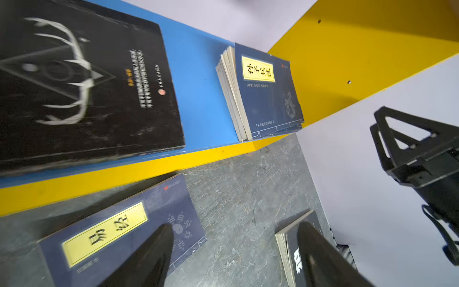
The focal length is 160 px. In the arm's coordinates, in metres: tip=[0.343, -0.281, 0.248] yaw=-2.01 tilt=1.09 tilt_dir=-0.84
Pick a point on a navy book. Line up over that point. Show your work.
Navy book: at (119, 238)
Where the gripper would land: (144, 235)
Gap right in the image ≈ -0.034 m
Gap up in the image ≈ -0.004 m
Image right, in the arm's axes = (cos(yaw), sin(yaw)) = (cos(-2.01), sin(-2.01)) = (-0.425, -0.905)
Image up, in the arm's axes = (-sin(yaw), cos(yaw)) = (0.905, -0.425)
Move = gap right × image right + gap up × image up = -0.034 × (-0.425, -0.905) + (-0.004) × (0.905, -0.425) = (0.011, 0.032) m
New position = tip + move = (0.343, -0.281) + (0.011, 0.032) = (0.354, -0.249) m
Length of the move = √(0.011² + 0.032²) = 0.034 m
Already lined up (within 0.02 m)? 0.034 ≥ 0.02, so no
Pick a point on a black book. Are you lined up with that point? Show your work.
Black book: at (74, 86)
Where the gripper would land: (144, 235)
Gap right in the image ≈ -0.108 m
Gap up in the image ≈ 0.101 m
Image right, in the arm's axes = (cos(yaw), sin(yaw)) = (cos(-2.01), sin(-2.01)) = (-0.425, -0.905)
Image up, in the arm's axes = (-sin(yaw), cos(yaw)) = (0.905, -0.425)
Move = gap right × image right + gap up × image up = -0.108 × (-0.425, -0.905) + 0.101 × (0.905, -0.425) = (0.137, 0.055) m
New position = tip + move = (0.343, -0.281) + (0.137, 0.055) = (0.480, -0.226) m
Length of the move = √(0.137² + 0.055²) = 0.148 m
Lined up (within 0.02 m)? 0.148 ≥ 0.02, so no
